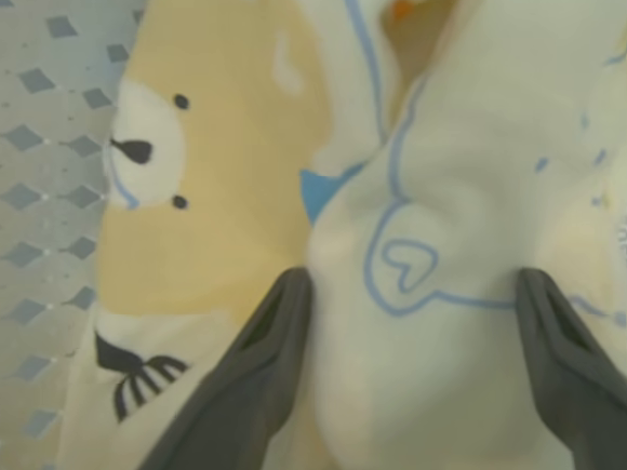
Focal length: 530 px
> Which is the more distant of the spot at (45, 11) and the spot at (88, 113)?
the spot at (88, 113)
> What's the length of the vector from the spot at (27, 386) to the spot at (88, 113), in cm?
6.2 cm
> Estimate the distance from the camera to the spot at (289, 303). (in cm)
9.6 cm
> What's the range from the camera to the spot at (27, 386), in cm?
13.2 cm
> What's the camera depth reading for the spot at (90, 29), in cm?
11.4 cm
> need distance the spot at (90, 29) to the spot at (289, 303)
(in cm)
6.9 cm
